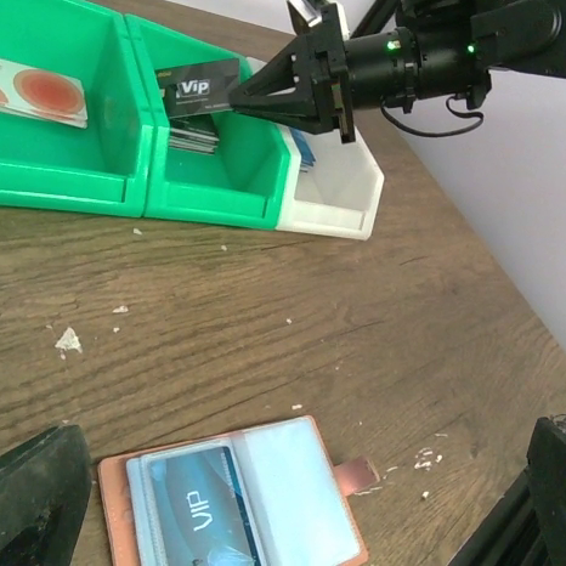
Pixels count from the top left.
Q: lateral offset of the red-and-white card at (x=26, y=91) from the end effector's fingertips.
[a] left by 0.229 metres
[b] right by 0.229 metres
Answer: a
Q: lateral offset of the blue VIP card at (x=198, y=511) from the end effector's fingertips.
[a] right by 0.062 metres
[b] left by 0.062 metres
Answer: b
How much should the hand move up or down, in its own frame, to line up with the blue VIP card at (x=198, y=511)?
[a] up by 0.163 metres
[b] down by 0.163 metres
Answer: b
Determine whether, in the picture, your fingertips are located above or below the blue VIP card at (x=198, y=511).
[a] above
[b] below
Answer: a
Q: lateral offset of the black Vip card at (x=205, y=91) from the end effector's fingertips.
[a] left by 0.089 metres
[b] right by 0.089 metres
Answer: a
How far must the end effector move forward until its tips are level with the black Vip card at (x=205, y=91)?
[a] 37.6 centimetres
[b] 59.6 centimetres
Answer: a
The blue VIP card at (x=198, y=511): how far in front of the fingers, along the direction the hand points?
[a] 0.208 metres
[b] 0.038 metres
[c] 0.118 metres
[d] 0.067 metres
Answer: c
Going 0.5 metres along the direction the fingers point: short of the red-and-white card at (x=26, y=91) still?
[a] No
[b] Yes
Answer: a
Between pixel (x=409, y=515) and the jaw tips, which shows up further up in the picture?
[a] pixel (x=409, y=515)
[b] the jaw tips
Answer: b
